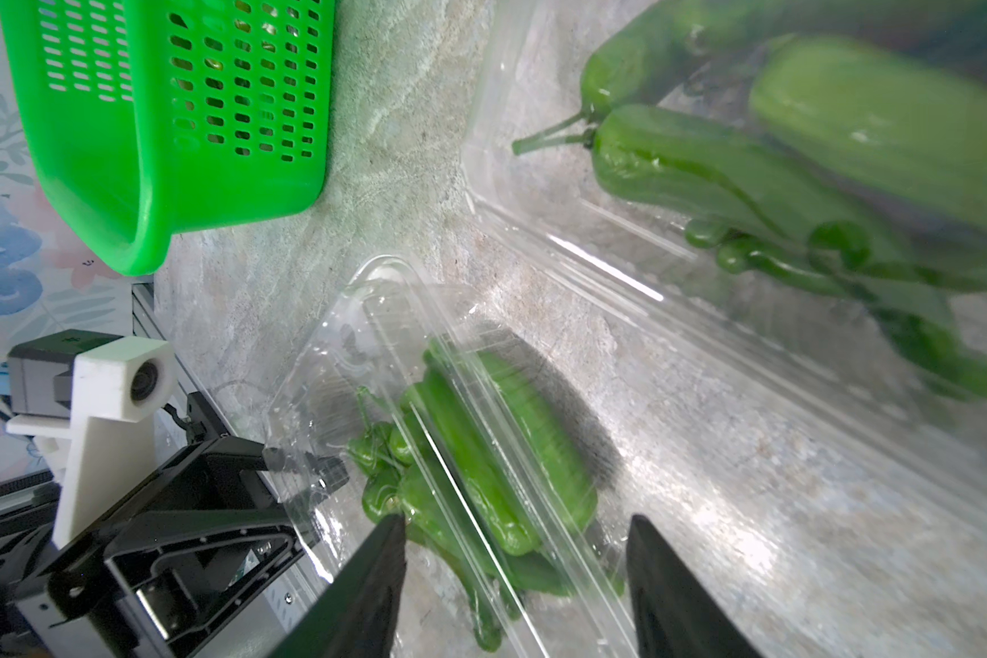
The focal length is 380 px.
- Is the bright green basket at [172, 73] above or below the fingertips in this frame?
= above
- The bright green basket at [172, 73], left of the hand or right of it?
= left
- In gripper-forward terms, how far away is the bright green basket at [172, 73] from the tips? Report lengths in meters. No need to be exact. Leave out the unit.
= 0.11
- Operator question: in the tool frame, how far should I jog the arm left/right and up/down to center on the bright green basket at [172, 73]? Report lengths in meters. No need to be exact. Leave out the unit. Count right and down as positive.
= (-0.14, -0.10)
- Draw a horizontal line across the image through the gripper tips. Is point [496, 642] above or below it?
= below
